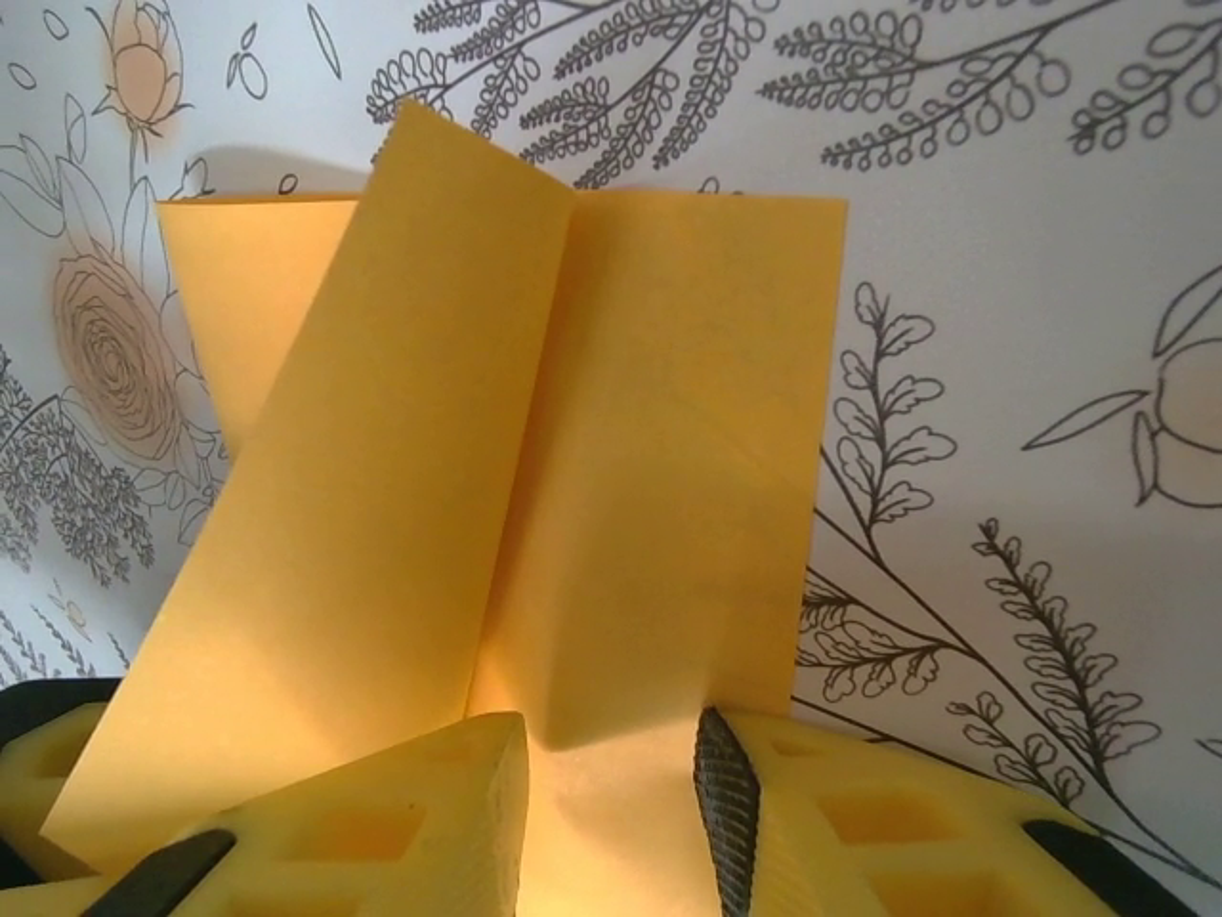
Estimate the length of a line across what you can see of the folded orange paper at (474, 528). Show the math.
Real size: about 6.0 cm
Edge pixels: (229, 481), (801, 591)
Size in pixels = sqrt((801 - 229)^2 + (591 - 481)^2) = 582 px
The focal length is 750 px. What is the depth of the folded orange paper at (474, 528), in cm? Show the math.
Distance from the camera = focal length * real size / size in pixels = 750 * 6.0 / 582 = 7.7 cm
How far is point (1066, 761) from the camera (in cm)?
7.0
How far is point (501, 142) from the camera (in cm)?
7.9
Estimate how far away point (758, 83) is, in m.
0.064
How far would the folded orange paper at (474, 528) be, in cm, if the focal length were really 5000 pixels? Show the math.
Distance from the camera = focal length * real size / size in pixels = 5000 * 6.0 / 582 = 51.5 cm
